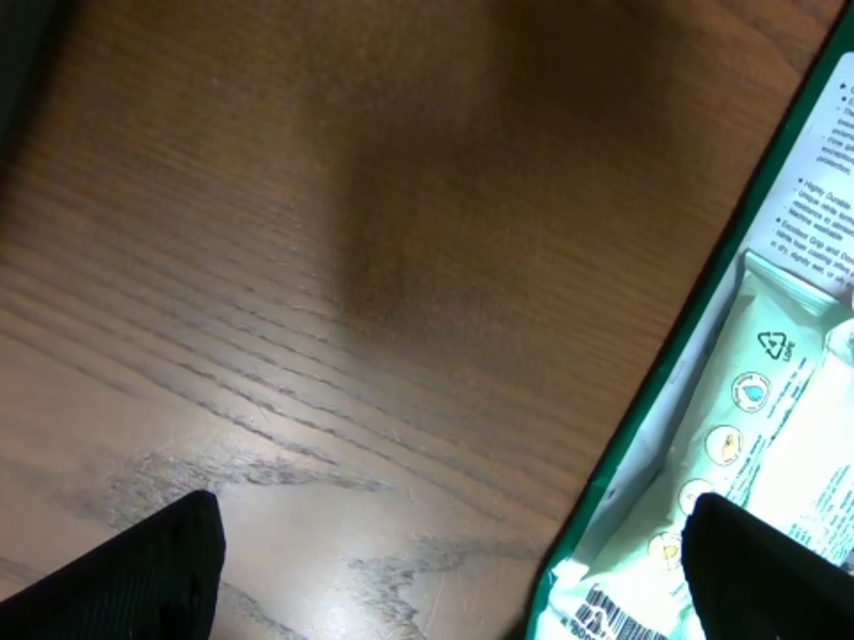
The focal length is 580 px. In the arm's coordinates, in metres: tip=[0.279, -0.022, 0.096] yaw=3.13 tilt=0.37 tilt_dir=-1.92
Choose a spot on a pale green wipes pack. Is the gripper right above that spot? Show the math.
Pale green wipes pack: at (813, 399)
Where the gripper would land: (406, 385)
Error right in the picture ~ 0.129 m
Error up in the picture ~ 0.000 m
Picture right, in the arm's axes = (cos(yaw), sin(yaw)) = (cos(3.13), sin(3.13)) = (-1.000, 0.012)
Picture up, in the arm's axes = (-sin(yaw), cos(yaw)) = (-0.012, -1.000)
Move = error right * picture right + error up * picture up = 0.129 * (-1.000, 0.012) + 0.000 * (-0.012, -1.000) = (-0.129, 0.002) m
New position = tip + move = (0.279, -0.022) + (-0.129, 0.002) = (0.150, -0.020) m
Distance to move = sqrt((-0.129)**2 + 0.002**2) = 0.129 m
Lined up (within 0.02 m)? 0.129 >= 0.02, so no
